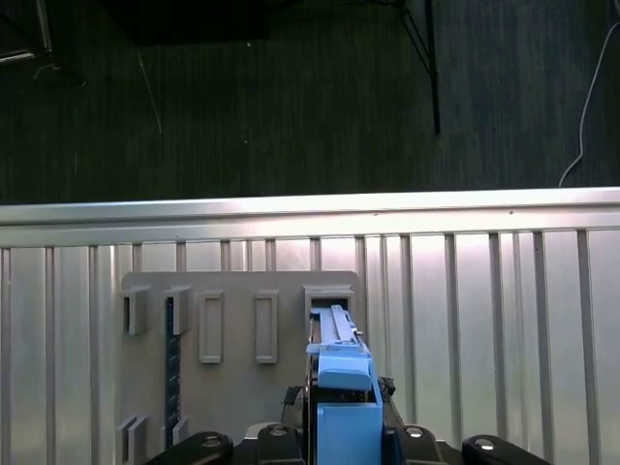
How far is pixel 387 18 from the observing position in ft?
3.613

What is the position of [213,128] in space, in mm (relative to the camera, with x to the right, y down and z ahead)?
(-277, -312, 1100)

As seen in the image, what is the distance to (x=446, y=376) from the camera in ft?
1.098

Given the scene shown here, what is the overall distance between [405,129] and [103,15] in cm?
94.7

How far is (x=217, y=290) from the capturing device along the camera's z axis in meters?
0.324

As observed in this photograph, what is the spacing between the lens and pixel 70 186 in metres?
1.108

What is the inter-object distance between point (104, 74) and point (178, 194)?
42.1cm

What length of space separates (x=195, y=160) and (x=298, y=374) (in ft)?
2.968

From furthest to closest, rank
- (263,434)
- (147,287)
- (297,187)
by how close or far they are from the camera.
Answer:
1. (297,187)
2. (147,287)
3. (263,434)

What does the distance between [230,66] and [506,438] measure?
3.603 ft

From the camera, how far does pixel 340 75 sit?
43.15 inches

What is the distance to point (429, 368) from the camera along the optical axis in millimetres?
335

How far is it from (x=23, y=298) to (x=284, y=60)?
3.185 feet

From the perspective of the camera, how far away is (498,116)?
1089mm

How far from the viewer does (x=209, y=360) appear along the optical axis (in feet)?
1.029

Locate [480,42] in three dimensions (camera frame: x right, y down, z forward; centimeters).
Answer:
(49.2, -56.4, 109.9)

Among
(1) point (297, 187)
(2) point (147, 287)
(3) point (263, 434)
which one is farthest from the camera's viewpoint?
(1) point (297, 187)

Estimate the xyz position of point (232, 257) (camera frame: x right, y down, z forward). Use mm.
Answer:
(-66, 17, 332)

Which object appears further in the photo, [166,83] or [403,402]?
[166,83]

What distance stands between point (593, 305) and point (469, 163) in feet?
2.688

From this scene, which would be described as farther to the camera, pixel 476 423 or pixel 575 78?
pixel 575 78

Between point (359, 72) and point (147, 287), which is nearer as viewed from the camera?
point (147, 287)

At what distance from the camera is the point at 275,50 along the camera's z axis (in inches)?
43.40
